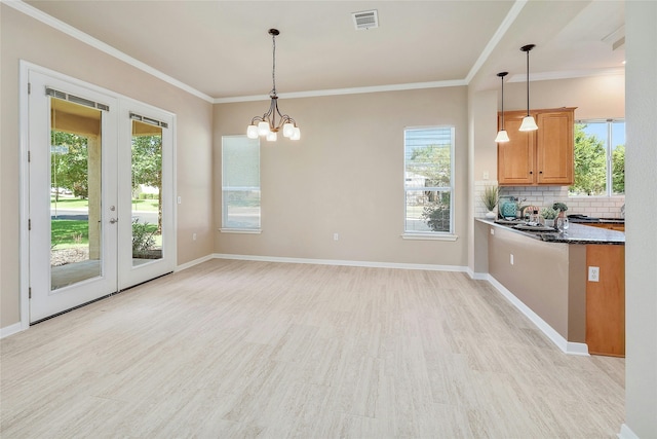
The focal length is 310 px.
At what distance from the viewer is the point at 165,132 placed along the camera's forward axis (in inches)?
191

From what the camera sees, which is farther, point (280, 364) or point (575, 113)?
point (575, 113)

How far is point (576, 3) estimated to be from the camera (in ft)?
7.72

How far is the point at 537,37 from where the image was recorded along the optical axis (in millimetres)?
2977

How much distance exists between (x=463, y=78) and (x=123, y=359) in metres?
5.60

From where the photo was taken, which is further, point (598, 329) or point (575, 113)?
point (575, 113)

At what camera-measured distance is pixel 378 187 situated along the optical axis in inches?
215

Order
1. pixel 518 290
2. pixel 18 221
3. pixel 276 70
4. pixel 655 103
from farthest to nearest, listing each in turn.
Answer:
pixel 276 70 > pixel 518 290 > pixel 18 221 > pixel 655 103

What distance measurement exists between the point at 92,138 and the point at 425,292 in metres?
4.47

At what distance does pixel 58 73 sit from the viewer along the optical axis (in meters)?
3.25

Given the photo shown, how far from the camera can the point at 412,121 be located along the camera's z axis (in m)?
5.27

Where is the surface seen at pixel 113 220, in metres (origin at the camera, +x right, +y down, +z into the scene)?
(-2.70, 0.01, 3.93)

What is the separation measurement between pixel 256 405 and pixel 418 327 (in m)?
1.73

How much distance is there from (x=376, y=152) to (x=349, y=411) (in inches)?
171

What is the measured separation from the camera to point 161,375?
2.18 meters

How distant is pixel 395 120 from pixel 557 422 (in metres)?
4.57

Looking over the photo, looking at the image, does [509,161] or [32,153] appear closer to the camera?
[32,153]

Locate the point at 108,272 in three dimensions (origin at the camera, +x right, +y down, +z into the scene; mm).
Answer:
(-2748, 666, 3904)

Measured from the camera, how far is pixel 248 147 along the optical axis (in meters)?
6.03

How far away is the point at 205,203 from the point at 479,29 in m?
5.06

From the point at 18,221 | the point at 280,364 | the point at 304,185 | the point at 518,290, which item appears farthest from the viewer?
the point at 304,185

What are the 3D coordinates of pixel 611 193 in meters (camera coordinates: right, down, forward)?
(4.41, -0.40, 4.88)

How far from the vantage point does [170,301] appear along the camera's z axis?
374cm
